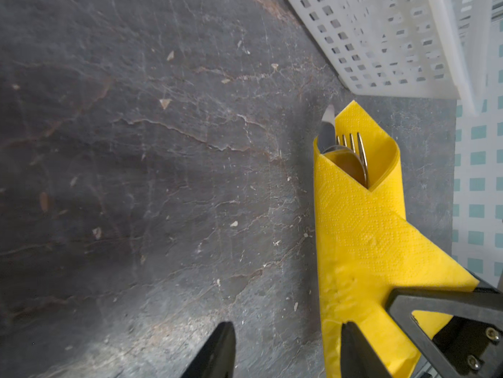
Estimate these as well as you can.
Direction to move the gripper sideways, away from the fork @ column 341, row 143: left.
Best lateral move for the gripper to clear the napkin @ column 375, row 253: left.
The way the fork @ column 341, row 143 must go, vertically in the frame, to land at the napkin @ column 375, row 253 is down.
